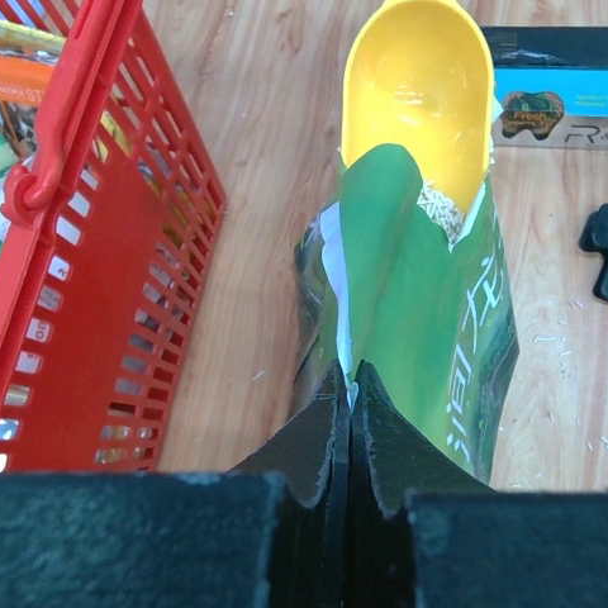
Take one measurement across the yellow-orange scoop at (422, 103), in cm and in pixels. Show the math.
Actual size ≈ 6.0 cm
Edges: (344, 99), (492, 108)
Apparent size = √((492 − 344)² + (108 − 99)²) = 148 px
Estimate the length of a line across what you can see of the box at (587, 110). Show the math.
Actual size ≈ 5.8 cm
Edges: (586, 148), (589, 70)
Apparent size = √((589 − 586)² + (148 − 70)²) = 78 px
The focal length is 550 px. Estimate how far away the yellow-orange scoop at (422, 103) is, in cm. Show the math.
Distance = focal length × actual size ÷ apparent size = 550 × 6.0 ÷ 148 = 22.3 cm
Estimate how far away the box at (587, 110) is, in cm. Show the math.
Distance = focal length × actual size ÷ apparent size = 550 × 5.8 ÷ 78 = 40.9 cm
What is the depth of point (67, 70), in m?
0.23
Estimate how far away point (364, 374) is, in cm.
13.2
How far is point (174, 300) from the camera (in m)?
0.40
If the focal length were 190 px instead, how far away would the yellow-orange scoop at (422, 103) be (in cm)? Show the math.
Distance = focal length × actual size ÷ apparent size = 190 × 6.0 ÷ 148 = 7.7 cm
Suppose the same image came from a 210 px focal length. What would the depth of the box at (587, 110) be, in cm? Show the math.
Distance = focal length × actual size ÷ apparent size = 210 × 5.8 ÷ 78 = 15.6 cm
